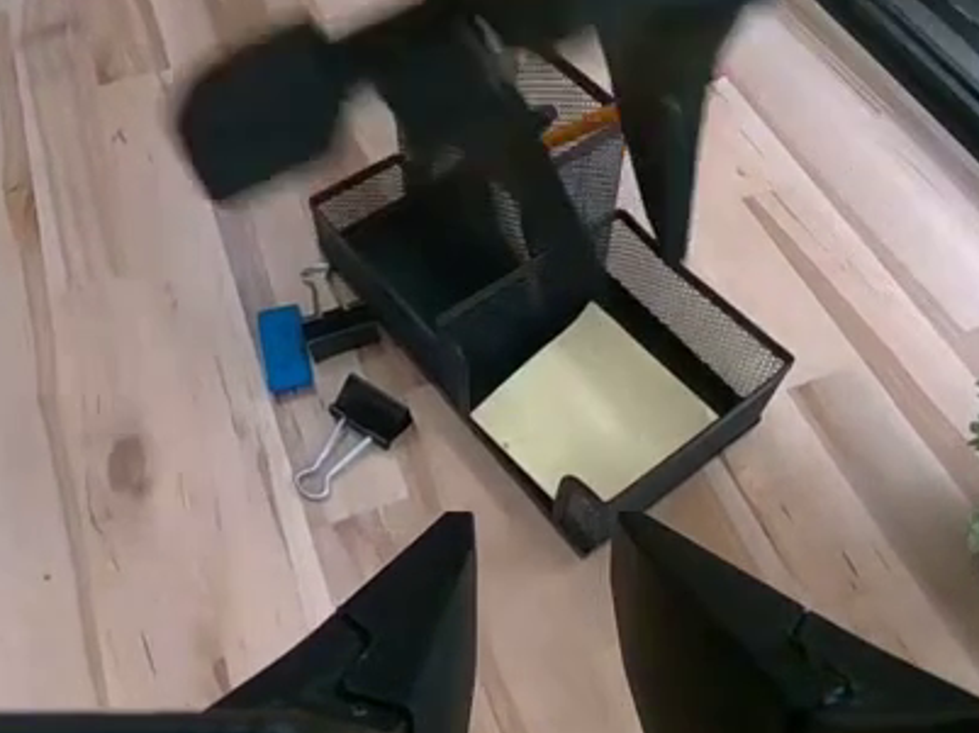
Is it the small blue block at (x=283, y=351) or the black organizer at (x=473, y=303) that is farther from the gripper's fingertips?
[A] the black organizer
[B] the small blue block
[B]
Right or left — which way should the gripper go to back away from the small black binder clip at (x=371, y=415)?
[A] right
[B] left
[A]
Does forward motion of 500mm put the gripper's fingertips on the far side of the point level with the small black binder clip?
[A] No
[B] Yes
[B]
